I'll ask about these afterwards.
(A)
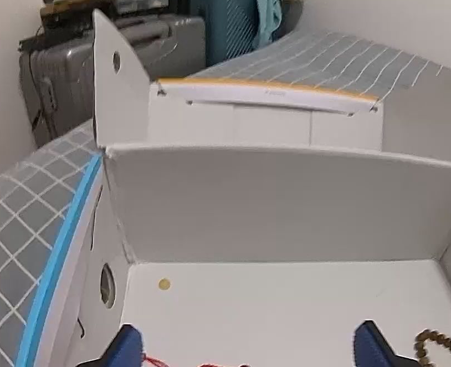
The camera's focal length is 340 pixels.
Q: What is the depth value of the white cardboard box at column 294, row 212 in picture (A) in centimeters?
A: 27.3 centimetres
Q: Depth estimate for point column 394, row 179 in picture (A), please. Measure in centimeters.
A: 25.6 centimetres
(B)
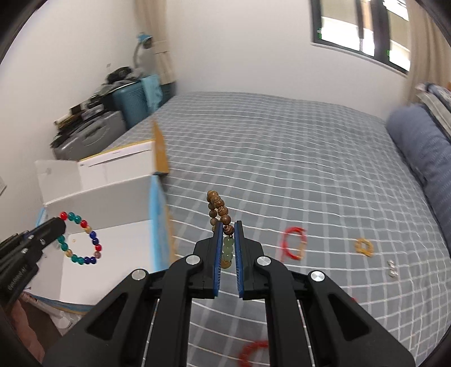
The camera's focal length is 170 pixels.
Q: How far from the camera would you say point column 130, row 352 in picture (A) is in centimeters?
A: 9.3 centimetres
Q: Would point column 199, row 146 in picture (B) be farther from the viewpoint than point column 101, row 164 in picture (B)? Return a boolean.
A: true
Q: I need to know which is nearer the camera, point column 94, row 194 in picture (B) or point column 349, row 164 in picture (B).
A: point column 94, row 194 in picture (B)
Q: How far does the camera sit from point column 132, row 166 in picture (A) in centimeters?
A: 24.4 centimetres
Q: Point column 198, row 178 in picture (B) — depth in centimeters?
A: 49.2 centimetres
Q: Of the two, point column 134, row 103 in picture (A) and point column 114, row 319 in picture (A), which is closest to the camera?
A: point column 114, row 319 in picture (A)
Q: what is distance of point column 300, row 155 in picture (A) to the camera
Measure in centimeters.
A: 24.5 centimetres
